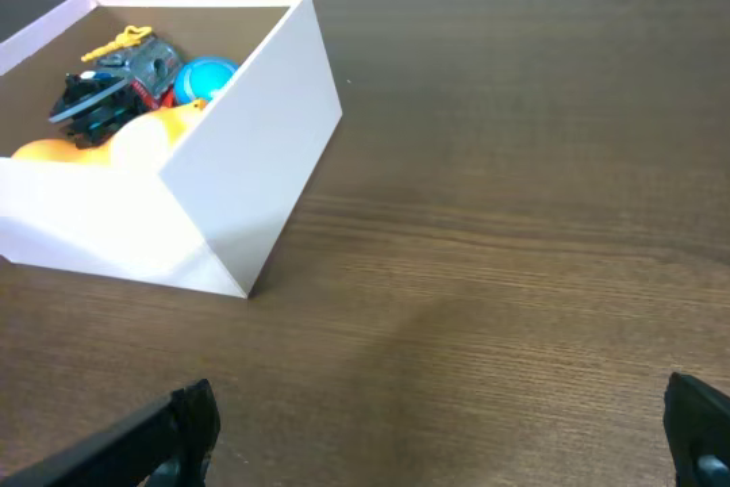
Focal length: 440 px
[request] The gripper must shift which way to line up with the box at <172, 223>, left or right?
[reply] left
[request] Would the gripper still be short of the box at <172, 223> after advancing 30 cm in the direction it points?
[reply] no
